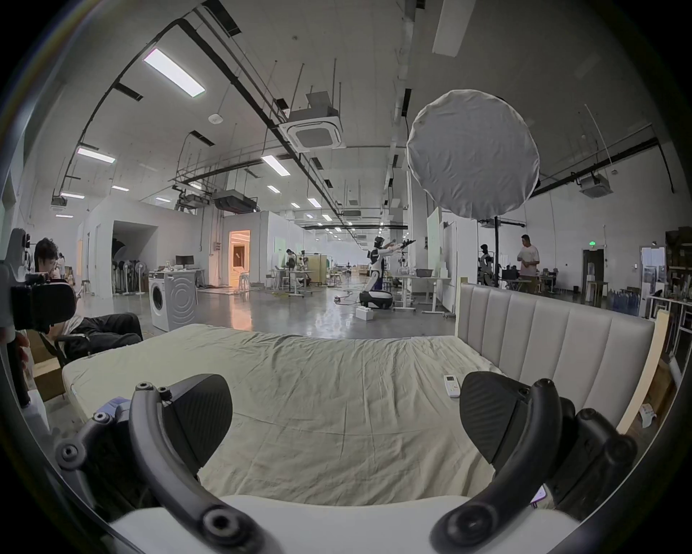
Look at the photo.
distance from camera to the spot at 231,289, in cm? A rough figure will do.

About 649 centimeters from the camera.

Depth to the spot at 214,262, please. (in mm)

Looks like 6881 millimeters.

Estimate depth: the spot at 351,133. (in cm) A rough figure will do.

Somewhere near 549 centimeters.

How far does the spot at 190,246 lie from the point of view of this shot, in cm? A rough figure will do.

Roughly 636 centimeters.

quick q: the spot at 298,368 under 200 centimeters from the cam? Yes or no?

yes

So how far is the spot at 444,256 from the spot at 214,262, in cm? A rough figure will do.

~776 centimeters

